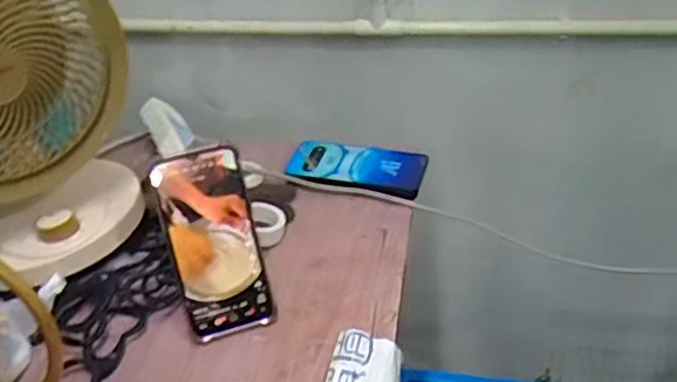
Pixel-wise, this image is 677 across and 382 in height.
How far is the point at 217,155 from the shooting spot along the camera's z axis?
565 millimetres

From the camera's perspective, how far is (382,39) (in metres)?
0.95

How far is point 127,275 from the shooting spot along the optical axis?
670 millimetres

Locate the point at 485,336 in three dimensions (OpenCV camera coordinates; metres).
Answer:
(0.291, 0.289, 1.305)

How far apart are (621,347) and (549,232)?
0.31 metres

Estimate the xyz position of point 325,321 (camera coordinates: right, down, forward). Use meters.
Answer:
(-0.012, 0.120, 0.606)

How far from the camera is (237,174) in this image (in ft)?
1.89

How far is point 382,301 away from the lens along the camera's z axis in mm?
618

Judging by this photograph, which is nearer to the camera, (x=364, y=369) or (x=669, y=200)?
(x=364, y=369)

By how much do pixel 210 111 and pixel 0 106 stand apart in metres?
0.52

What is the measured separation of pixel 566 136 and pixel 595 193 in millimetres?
125

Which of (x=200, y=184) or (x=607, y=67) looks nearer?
(x=200, y=184)

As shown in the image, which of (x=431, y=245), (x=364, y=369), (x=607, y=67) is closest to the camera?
(x=364, y=369)

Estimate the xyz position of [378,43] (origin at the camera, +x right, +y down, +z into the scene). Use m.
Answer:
(0.059, -0.214, 0.958)

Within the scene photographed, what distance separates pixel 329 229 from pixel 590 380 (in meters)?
0.87

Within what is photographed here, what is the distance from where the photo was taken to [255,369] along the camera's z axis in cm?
55.6

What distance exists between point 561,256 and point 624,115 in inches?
11.57

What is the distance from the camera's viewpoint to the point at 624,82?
942 mm

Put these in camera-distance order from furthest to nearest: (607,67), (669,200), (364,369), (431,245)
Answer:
1. (431,245)
2. (669,200)
3. (607,67)
4. (364,369)

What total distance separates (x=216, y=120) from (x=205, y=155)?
1.703ft

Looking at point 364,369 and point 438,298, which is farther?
point 438,298

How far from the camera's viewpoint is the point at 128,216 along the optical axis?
66.7cm

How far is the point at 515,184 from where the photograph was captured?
1.13 m
